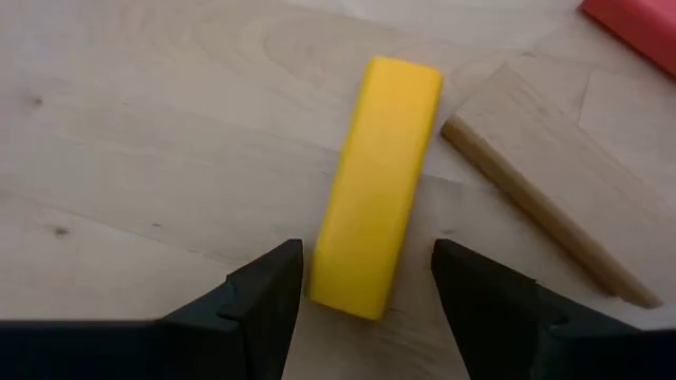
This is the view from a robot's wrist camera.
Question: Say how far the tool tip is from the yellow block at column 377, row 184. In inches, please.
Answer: 1.0 inches

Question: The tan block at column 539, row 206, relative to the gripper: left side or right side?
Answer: Right

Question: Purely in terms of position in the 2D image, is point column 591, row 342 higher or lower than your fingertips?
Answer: Lower

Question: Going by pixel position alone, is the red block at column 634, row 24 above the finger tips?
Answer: Yes

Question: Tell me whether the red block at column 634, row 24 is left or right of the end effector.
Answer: Right

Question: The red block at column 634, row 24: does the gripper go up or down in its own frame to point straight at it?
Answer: Up

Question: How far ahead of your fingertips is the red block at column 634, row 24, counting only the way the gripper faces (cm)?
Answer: 1.5 centimetres

